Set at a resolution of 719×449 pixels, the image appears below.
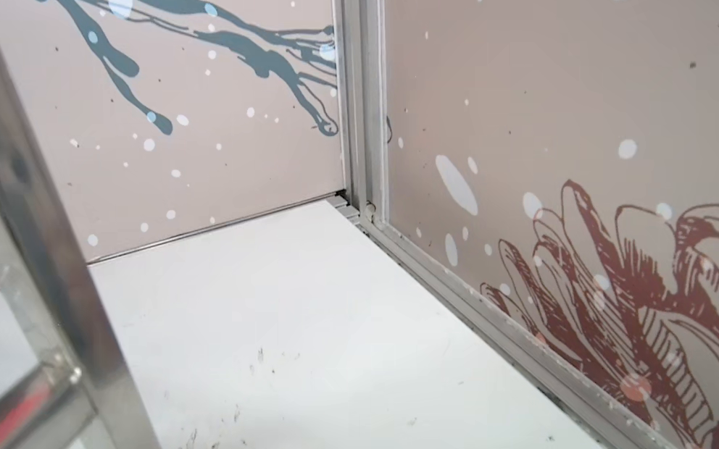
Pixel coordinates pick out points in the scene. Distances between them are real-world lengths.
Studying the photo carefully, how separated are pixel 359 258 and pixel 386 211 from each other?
155 mm

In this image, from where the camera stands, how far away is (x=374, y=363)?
311 millimetres

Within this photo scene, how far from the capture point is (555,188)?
0.35 meters

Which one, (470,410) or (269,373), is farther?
(269,373)

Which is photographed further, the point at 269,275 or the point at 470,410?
the point at 269,275

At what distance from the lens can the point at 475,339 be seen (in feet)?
1.08

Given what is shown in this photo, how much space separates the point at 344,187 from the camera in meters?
0.58

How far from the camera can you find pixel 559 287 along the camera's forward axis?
0.36 metres

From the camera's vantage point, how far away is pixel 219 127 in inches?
19.54

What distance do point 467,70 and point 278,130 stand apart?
0.21 meters

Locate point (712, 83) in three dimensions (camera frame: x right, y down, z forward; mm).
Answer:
(161, -59, 247)

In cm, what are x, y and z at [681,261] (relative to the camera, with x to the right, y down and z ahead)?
(17.3, 2.1, 27.8)

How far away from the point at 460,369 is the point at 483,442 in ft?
0.18

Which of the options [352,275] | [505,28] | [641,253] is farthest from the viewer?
[352,275]

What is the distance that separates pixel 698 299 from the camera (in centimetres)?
27.5

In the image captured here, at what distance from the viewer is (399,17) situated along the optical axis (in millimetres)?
461

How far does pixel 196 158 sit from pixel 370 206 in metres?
0.20

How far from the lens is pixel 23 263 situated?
0.08 m

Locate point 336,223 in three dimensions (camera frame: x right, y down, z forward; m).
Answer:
(-0.024, 0.002, 0.481)

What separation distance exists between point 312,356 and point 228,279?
121 mm

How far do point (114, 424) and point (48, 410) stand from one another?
18mm

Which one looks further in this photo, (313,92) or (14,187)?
(313,92)

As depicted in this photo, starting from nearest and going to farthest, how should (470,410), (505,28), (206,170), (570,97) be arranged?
(470,410) < (570,97) < (505,28) < (206,170)
